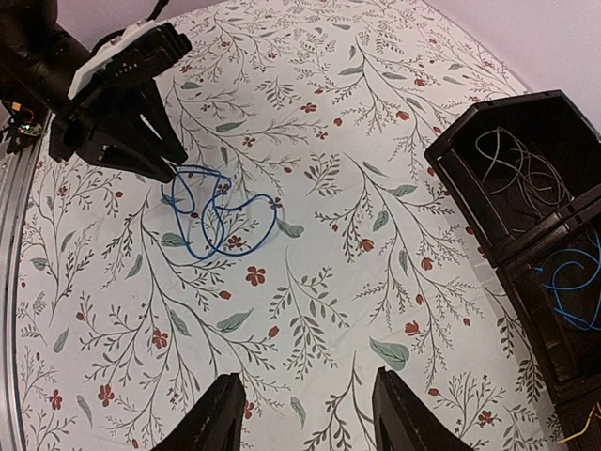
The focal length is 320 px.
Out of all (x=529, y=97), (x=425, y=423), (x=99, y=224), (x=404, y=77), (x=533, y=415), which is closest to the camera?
(x=425, y=423)

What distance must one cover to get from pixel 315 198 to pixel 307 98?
0.14 metres

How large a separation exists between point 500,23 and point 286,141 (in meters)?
0.42

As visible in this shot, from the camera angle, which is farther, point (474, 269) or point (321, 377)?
point (474, 269)

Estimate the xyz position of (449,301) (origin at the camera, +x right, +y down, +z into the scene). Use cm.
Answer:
(11.8, 6.2, 23.2)

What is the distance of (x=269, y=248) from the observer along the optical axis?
0.26 meters

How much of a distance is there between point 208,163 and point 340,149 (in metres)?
0.13

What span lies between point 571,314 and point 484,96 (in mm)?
283

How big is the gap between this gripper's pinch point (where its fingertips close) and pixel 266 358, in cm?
13.9

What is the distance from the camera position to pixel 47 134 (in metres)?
0.37

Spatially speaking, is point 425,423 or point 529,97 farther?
point 529,97

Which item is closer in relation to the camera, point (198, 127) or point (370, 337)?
point (370, 337)

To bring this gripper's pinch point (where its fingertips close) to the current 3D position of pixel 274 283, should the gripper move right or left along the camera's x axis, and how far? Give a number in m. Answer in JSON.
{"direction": "left", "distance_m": 0.023}

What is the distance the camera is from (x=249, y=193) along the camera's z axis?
291mm

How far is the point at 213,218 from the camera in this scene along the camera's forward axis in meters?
0.28

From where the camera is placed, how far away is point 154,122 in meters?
0.23

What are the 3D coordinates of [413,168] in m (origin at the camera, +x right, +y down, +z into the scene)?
(0.109, -0.053, 0.295)

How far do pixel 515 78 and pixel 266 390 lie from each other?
1.662ft

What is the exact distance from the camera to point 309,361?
21.9 cm

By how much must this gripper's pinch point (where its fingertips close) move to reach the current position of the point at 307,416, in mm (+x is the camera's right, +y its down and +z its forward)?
(3, 85, 106)

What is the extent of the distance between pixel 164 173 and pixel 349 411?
229 millimetres

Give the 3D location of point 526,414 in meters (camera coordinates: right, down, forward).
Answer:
(0.179, 0.152, 0.180)

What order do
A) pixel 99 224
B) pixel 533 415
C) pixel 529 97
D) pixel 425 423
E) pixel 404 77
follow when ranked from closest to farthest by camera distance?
pixel 425 423
pixel 533 415
pixel 529 97
pixel 99 224
pixel 404 77

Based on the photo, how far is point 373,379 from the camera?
20.9 centimetres

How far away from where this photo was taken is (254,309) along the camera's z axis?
0.786ft

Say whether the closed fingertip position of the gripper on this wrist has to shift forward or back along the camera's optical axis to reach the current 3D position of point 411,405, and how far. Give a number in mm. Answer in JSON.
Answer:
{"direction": "back", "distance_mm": 24}

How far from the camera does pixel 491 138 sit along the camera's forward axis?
0.26m
